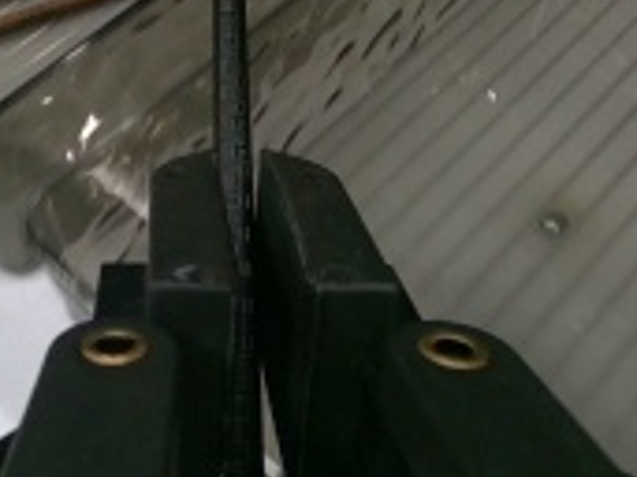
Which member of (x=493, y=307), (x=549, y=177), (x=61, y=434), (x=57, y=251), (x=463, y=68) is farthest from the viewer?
(x=463, y=68)

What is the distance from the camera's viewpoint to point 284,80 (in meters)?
0.235

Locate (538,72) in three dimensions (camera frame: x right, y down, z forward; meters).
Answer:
(0.074, -0.058, 0.295)

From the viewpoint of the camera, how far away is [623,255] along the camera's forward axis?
0.262 metres

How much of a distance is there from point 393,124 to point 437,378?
220 mm

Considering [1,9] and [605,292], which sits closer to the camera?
[605,292]

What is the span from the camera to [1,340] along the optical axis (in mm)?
238

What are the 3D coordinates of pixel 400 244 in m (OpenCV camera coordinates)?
(0.024, 0.001, 0.260)

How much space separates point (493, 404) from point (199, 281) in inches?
1.03

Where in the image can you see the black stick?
(225,46)

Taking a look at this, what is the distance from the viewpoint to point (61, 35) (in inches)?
11.61

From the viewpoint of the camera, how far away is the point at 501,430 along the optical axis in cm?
6.3

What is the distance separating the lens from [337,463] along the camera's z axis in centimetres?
7.9

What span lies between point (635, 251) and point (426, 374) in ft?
0.692

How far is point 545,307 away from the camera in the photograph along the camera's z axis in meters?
0.253

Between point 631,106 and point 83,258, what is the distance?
7.50 inches

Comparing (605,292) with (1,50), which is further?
(1,50)

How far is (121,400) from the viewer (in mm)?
62
